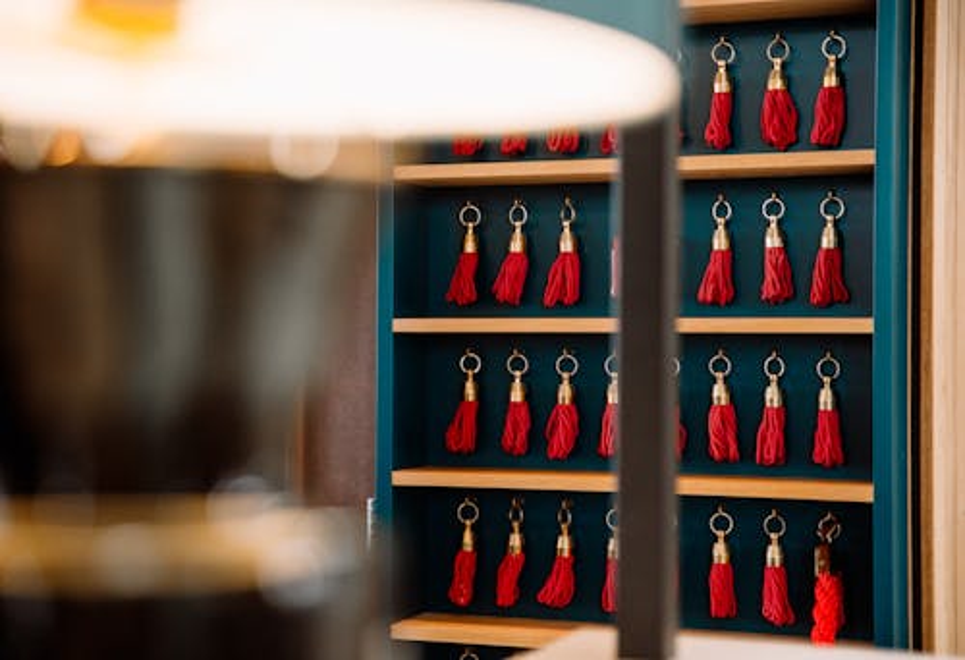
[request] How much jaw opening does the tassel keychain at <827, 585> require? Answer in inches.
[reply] Something like 1.3 inches.
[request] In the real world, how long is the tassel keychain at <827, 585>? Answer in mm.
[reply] Roughly 163 millimetres.
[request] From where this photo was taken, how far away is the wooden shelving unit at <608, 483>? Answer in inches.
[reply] Depth: 119.3 inches.
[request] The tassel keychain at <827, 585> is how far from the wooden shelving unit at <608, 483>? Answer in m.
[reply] Roughly 0.305 metres.
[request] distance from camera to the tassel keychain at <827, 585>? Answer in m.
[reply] Around 2.995 metres.
